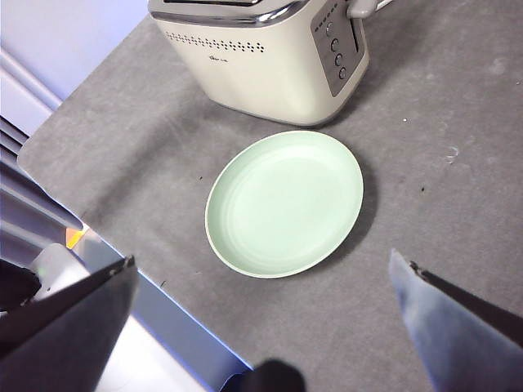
Hey, is the hand aimed at the plate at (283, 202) to within about 5 cm? Write 1 for yes and 0 for no.
Answer:
0
In the direction the gripper is pointing, how far off is the plate? Round it.
Answer:
31 cm
Lateral offset direction of the toaster relative to the TCP: left or right?
Answer:
Right
